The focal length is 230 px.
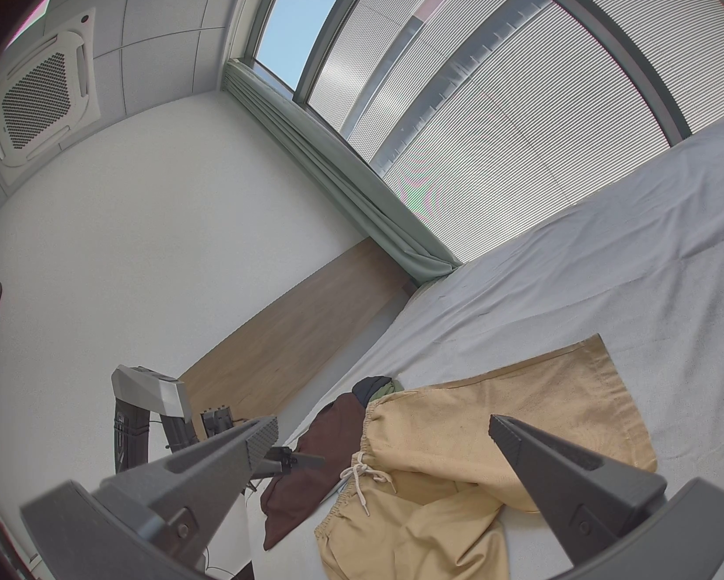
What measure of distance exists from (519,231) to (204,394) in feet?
5.326

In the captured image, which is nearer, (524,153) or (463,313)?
(463,313)

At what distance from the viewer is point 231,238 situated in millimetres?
1133

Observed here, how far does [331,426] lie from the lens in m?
0.530

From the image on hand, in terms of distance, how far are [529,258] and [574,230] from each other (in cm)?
17.2

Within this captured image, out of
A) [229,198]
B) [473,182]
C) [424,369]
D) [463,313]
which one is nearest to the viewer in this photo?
[424,369]

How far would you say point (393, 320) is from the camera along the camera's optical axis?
1.326m

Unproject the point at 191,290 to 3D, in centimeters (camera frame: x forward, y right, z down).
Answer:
(95.1, -81.6, -0.7)

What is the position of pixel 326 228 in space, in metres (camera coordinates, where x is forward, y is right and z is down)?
(1.434, -0.229, -0.394)

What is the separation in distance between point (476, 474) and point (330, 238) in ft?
4.524

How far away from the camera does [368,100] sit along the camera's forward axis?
1.105m

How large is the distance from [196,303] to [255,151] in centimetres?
113.9

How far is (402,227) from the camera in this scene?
1.285 m

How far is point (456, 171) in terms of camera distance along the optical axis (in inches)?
40.60

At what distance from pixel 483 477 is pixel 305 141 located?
172.4 cm

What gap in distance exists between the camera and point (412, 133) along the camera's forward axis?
106.6 cm

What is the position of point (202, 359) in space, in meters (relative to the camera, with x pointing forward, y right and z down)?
(0.835, -0.687, 0.282)

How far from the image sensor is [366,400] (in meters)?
0.562

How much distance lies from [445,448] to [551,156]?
117.6cm

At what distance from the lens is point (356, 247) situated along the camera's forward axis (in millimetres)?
1408

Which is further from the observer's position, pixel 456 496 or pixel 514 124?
pixel 514 124

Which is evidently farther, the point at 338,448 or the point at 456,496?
the point at 338,448

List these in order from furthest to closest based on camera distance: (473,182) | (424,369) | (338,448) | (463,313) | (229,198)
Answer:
(229,198) > (473,182) > (463,313) > (424,369) > (338,448)
